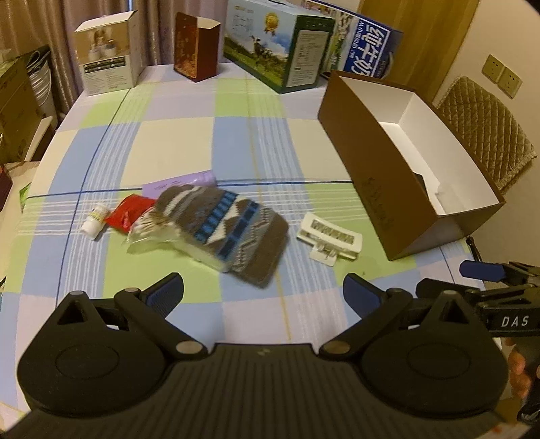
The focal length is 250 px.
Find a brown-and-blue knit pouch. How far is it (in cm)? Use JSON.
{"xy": [233, 230], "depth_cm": 26.6}
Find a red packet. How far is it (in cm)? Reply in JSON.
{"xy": [130, 213], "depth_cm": 28.9}
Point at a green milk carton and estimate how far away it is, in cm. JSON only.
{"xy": [277, 57], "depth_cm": 48.4}
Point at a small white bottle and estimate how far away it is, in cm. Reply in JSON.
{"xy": [95, 225], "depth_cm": 27.9}
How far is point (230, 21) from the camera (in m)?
0.53
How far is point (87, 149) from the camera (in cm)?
37.0
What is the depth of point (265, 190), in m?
0.38
